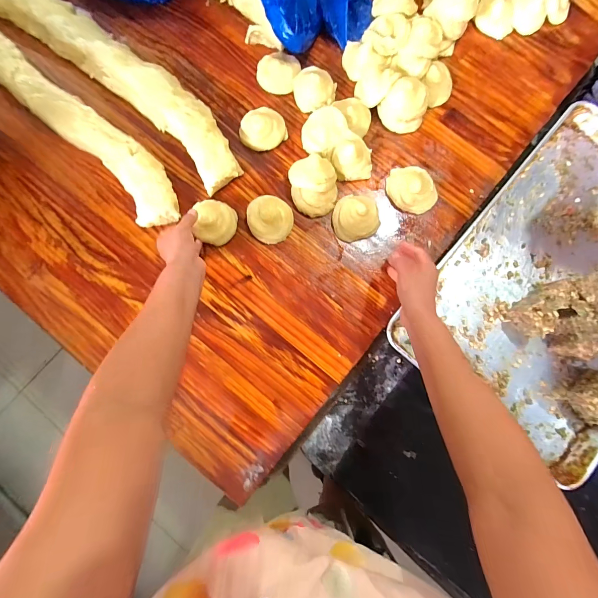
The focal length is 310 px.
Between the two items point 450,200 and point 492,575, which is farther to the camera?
point 450,200

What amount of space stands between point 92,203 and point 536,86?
2.871 ft

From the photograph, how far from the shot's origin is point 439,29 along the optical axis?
0.562m

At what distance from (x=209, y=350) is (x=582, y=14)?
0.983 meters

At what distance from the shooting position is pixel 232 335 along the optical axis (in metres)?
0.530

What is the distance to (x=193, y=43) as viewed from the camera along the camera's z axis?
606mm

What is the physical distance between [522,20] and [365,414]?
2.670ft

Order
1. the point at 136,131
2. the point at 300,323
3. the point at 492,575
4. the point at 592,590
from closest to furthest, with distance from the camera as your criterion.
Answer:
the point at 592,590
the point at 492,575
the point at 300,323
the point at 136,131

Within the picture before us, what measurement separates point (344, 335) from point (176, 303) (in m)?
0.283

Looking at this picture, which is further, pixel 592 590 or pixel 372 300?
pixel 372 300

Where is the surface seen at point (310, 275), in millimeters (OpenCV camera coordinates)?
(20, -42, 545)

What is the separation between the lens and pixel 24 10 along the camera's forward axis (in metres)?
0.560

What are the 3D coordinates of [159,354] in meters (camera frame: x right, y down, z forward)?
(-0.152, 0.060, 0.333)

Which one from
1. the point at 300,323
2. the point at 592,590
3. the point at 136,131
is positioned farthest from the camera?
the point at 136,131

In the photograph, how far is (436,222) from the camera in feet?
1.841

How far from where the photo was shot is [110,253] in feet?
1.797

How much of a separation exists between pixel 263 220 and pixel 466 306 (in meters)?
0.412

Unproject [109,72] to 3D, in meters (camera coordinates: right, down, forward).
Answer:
(-0.347, -0.417, 0.562)

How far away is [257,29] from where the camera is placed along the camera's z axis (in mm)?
600

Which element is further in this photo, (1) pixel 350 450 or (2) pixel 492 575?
(1) pixel 350 450

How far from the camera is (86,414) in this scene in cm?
26.3

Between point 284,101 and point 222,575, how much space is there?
68.9 cm

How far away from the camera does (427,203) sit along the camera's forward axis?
55.3 centimetres
